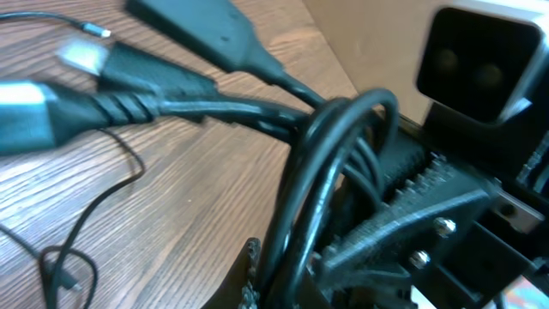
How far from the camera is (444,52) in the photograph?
0.12 meters

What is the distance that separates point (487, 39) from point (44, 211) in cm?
36.2

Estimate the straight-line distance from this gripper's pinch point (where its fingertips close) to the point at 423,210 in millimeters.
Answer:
59

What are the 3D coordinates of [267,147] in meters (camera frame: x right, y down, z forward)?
(-0.015, -0.014, 0.504)

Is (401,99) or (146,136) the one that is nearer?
(146,136)

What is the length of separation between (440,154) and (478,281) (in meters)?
0.06

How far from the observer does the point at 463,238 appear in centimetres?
13.0

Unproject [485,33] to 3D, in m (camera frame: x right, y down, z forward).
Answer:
(0.078, -0.045, 0.102)

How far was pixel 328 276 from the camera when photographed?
9.6 centimetres

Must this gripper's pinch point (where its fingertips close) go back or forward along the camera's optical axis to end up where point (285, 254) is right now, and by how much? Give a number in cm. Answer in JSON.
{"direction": "back", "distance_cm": 3.0}

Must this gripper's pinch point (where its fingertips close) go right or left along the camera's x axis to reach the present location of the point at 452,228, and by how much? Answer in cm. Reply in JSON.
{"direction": "right", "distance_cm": 7.4}

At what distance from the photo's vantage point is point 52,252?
26.6 centimetres

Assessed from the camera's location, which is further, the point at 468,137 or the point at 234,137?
the point at 234,137

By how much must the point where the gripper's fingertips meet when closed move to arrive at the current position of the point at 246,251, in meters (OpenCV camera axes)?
(-0.008, -0.005, -0.013)

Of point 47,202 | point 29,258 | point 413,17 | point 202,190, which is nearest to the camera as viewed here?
point 29,258

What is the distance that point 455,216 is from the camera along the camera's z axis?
11.1 centimetres

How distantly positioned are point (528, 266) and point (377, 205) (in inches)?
2.96

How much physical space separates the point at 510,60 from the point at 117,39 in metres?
0.42

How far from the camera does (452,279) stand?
0.430 ft

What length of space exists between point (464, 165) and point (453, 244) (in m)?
0.04

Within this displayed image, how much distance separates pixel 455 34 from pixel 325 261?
10.2 cm

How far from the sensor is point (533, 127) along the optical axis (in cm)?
11.1

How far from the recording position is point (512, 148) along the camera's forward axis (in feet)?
0.39

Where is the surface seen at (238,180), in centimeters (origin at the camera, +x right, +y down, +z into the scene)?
(-5.9, 4.0, 43.9)

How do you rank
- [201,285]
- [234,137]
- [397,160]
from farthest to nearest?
[234,137]
[201,285]
[397,160]

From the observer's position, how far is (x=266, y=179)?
18.87 inches

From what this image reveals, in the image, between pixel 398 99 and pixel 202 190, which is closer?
pixel 202 190
